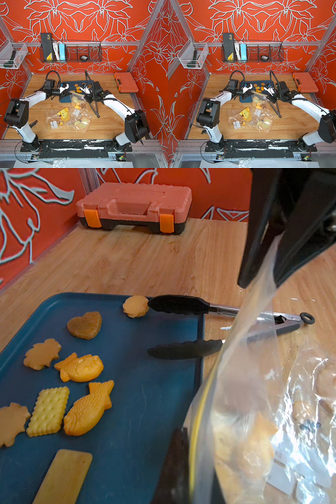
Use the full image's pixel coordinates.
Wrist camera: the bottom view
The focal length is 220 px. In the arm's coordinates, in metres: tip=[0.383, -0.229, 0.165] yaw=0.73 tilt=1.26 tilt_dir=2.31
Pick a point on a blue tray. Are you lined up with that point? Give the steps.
Blue tray: pixel (147, 432)
Where the gripper would land if it went straight down: (197, 495)
Offset right in the picture ≈ -0.052 m
Offset up in the picture ≈ 0.051 m
Picture right, in the arm's axes = (cos(yaw), sin(yaw)) = (cos(0.73), sin(0.73)) = (0.745, 0.667)
Picture up, in the arm's axes = (-sin(yaw), cos(yaw)) = (-0.667, 0.745)
Move = offset right · picture right + offset up · picture up = -0.052 · (0.745, 0.667) + 0.051 · (-0.667, 0.745) = (-0.073, 0.003) m
New position = tip + move = (0.383, -0.229) + (-0.073, 0.003) = (0.310, -0.226) m
Distance to move = √((-0.073)² + 0.003²) = 0.073 m
Lined up (within 0.02 m)? 0.073 ≥ 0.02, so no
